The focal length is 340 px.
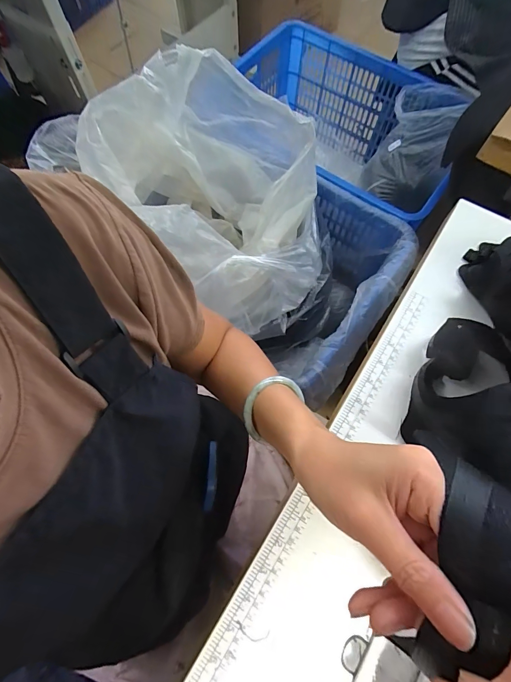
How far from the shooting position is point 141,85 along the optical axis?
0.53m

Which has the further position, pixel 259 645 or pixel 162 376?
pixel 259 645

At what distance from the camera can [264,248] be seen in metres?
0.55

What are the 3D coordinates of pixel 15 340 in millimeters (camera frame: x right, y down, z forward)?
(-118, 0, 166)

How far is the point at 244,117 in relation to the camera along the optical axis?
0.67 meters

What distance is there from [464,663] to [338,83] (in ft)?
3.76

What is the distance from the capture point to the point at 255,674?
283 mm

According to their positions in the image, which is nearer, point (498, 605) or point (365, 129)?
point (498, 605)

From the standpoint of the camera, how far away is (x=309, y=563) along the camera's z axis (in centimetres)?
31.2

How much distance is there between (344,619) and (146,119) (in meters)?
0.71

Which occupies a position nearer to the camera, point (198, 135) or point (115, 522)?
point (115, 522)

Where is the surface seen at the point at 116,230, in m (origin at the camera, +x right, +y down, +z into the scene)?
(-0.087, -0.069, 0.212)

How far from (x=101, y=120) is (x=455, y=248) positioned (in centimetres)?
54.6

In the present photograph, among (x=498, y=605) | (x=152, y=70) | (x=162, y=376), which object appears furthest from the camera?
(x=152, y=70)

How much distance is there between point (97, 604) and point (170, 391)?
16.1 centimetres

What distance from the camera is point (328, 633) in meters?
0.29

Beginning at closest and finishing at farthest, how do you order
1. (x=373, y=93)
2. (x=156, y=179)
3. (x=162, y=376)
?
1. (x=162, y=376)
2. (x=156, y=179)
3. (x=373, y=93)

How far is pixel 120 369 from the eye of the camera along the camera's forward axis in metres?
0.21

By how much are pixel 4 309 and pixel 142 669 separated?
49.7 centimetres

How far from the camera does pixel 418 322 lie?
0.39 meters

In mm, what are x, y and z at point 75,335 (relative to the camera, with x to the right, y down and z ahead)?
(-101, -3, 190)

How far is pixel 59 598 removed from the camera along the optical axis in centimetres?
21.1

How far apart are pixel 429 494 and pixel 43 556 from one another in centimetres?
21.2
